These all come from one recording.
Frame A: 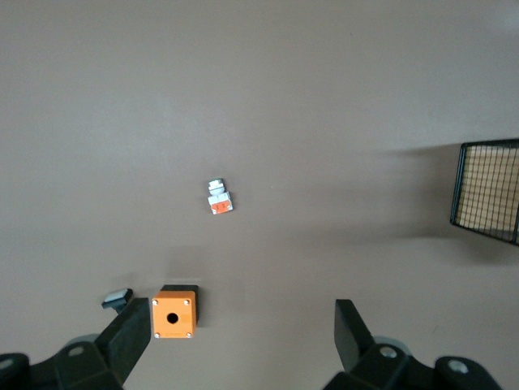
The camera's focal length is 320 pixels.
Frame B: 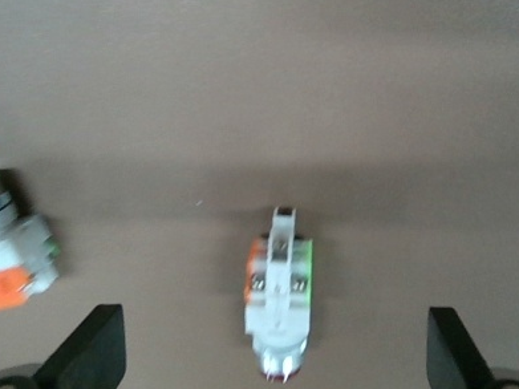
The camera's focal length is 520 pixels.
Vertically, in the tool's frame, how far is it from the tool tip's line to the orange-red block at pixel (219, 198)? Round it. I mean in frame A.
1 inch up in the wrist view.

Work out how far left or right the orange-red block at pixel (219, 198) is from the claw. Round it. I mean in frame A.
3 inches left to line up with the orange-red block at pixel (219, 198).

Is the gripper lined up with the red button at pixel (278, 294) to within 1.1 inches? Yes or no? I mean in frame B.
Yes.

